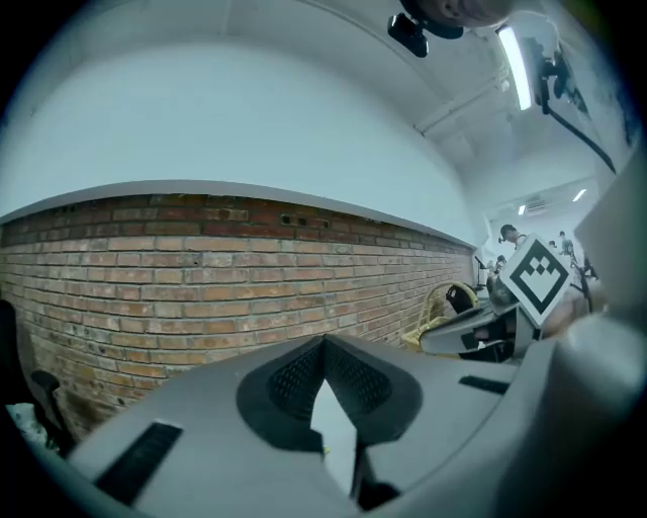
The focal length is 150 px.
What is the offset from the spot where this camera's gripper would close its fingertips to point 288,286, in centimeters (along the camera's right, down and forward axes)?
(-14.3, 5.2, 48.9)

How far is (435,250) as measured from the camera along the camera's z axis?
4.155 ft

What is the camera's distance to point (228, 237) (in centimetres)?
51.4

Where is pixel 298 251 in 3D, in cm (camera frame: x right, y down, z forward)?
(-10.0, -3.9, 63.9)

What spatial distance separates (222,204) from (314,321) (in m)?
0.605

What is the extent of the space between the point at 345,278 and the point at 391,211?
0.439 m

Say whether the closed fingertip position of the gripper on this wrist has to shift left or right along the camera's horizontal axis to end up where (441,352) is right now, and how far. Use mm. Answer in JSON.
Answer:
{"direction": "right", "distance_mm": 129}

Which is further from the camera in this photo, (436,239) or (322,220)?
(436,239)

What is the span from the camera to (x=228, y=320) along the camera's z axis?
477 millimetres

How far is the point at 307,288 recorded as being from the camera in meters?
0.636

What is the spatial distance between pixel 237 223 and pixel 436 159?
7.699 ft

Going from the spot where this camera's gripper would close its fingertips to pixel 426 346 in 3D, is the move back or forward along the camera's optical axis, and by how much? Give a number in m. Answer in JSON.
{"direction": "forward", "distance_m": 0.044}

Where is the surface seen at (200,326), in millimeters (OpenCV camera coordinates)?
(-424, 230, 427)

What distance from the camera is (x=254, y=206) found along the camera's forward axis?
0.570 m

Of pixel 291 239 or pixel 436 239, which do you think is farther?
pixel 436 239

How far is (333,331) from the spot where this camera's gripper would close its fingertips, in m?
0.617

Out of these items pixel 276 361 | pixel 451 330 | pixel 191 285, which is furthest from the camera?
pixel 191 285

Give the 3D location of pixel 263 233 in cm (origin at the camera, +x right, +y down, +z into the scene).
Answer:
(-23.4, -10.9, 57.8)

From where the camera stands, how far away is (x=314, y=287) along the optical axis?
2.137 feet

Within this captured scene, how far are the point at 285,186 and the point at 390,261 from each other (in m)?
0.744

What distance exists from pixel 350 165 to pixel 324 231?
0.348 meters

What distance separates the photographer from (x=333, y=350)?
91 mm

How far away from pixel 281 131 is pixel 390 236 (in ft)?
2.765

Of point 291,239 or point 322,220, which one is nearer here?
point 291,239

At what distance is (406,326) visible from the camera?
36.39 inches

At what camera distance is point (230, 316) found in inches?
19.03

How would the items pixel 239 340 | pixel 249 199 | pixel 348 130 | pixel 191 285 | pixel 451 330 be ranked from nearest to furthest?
1. pixel 451 330
2. pixel 191 285
3. pixel 239 340
4. pixel 249 199
5. pixel 348 130
